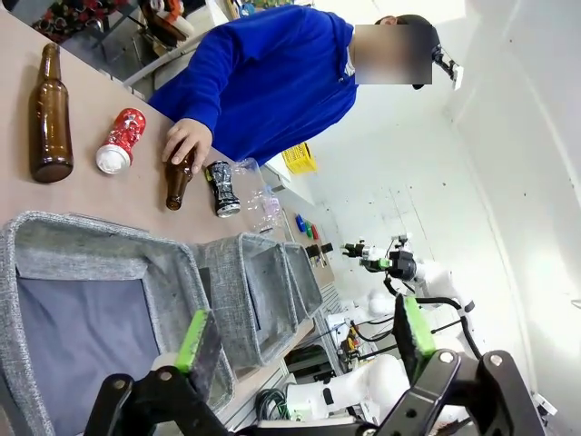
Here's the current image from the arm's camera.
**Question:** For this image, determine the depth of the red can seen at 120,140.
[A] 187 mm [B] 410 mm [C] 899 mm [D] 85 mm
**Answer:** B

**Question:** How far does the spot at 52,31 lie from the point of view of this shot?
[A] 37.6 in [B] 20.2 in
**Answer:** A

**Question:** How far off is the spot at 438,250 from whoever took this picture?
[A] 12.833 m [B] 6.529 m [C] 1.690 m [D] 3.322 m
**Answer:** D

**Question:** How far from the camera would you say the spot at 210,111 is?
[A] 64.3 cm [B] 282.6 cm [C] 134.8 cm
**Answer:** A

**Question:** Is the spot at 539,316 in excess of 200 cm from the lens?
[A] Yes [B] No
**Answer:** A

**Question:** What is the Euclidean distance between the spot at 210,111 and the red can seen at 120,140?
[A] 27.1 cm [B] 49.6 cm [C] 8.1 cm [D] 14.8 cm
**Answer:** A

